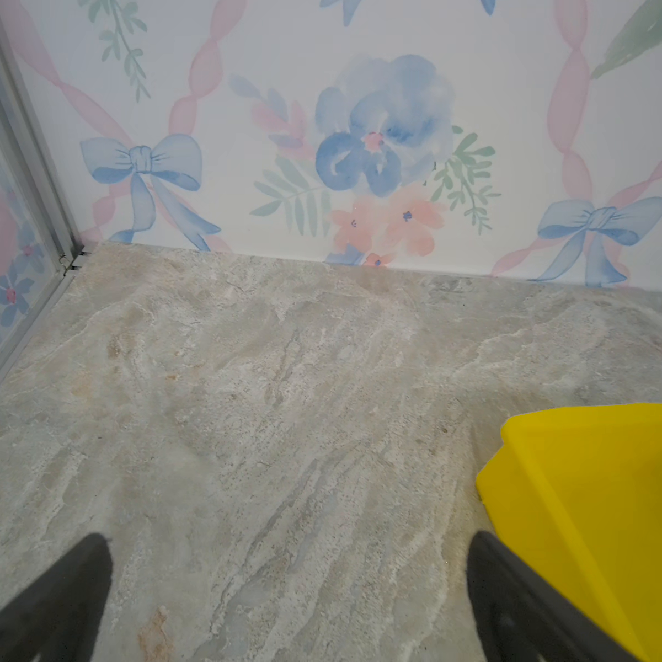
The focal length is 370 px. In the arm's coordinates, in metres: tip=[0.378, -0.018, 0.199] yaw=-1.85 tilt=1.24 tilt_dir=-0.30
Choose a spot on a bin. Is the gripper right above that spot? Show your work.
Bin: at (661, 516)
Going straight down, the gripper lands at: (268, 653)
Gap right in the picture ≈ 0.312 m
Gap up in the picture ≈ 0.079 m
Picture right, in the arm's axes = (cos(yaw), sin(yaw)) = (cos(-1.85), sin(-1.85)) = (-0.276, -0.961)
Picture up, in the arm's axes = (-sin(yaw), cos(yaw)) = (0.961, -0.276)
Move = gap right · picture right + gap up · picture up = 0.312 · (-0.276, -0.961) + 0.079 · (0.961, -0.276) = (-0.010, -0.322) m
Goal = tip + move = (0.378, -0.018) + (-0.010, -0.322) = (0.368, -0.340) m
Length of the move = √((-0.010)² + (-0.322)²) = 0.322 m
Lined up (within 0.02 m)? 0.322 ≥ 0.02, so no
